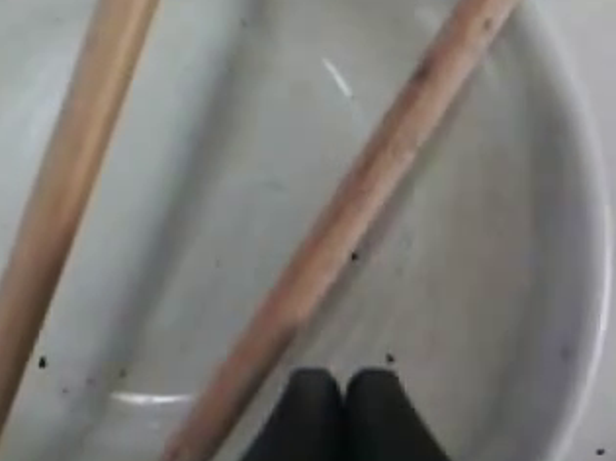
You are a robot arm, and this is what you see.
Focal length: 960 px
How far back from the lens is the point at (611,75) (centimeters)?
17.1
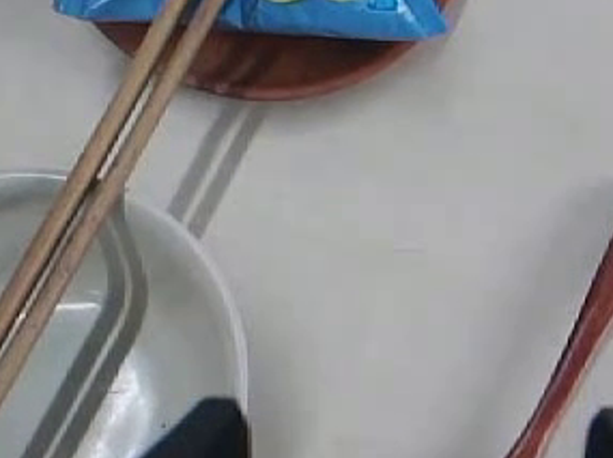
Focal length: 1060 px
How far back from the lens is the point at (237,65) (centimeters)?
37.1
